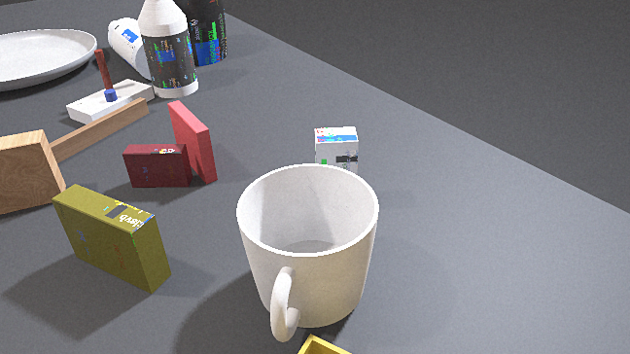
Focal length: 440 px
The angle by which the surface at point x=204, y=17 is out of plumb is 2°.
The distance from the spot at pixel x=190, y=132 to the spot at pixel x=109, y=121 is 6.5 in.
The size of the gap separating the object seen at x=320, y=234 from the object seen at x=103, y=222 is 2.6 in.
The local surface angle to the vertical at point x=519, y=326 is 90°.
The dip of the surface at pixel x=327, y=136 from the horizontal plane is 1°.
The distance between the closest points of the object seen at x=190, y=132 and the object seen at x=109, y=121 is 4.1 in.
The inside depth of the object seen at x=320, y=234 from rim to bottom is 2.9 in.
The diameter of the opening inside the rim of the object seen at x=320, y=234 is 3.6 in.
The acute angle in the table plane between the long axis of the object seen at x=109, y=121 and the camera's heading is 31°.
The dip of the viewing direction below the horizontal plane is 37°.
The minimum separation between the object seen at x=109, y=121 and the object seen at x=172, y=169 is 4.1 in.
